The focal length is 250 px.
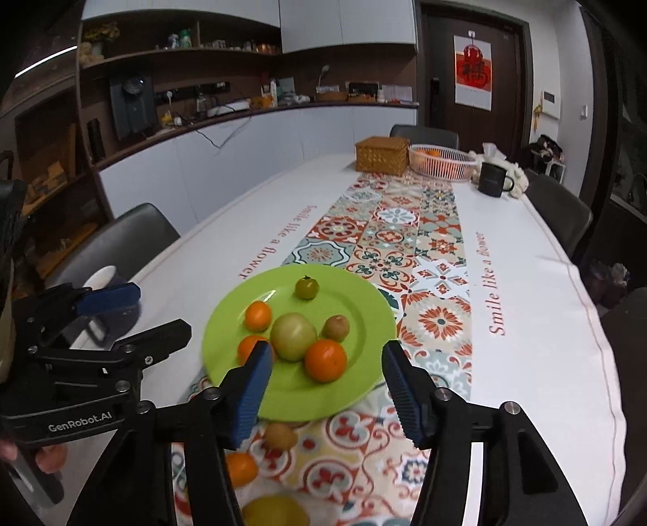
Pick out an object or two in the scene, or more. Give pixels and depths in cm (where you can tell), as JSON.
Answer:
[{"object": "pale green apple", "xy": [293, 336], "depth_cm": 23.4}, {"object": "small green tomato", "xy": [307, 288], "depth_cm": 30.9}, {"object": "brown kiwi", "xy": [335, 328], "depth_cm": 25.4}, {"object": "yellow fruit", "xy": [274, 512]}, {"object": "green plate", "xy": [363, 307], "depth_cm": 29.2}]

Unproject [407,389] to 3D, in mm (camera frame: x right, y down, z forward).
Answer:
(30, 42, 85)

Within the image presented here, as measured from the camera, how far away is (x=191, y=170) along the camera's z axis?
95.3cm

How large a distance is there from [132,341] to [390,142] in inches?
34.77

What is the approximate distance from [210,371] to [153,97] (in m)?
1.491

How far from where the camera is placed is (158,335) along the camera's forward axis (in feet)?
0.358

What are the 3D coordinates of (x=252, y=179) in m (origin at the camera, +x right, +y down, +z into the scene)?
(-0.446, -0.590, 1.351)

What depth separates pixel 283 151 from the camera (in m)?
1.561

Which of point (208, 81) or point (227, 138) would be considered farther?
point (208, 81)

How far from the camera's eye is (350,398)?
0.663ft

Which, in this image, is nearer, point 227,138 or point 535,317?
point 535,317

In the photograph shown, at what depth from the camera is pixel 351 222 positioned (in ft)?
1.603

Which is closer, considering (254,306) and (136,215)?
(254,306)

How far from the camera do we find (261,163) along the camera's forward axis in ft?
4.558

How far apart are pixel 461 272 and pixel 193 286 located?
1.412 feet

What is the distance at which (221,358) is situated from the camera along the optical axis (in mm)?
243

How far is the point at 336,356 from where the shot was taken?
21.8cm

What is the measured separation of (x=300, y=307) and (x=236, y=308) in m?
0.082
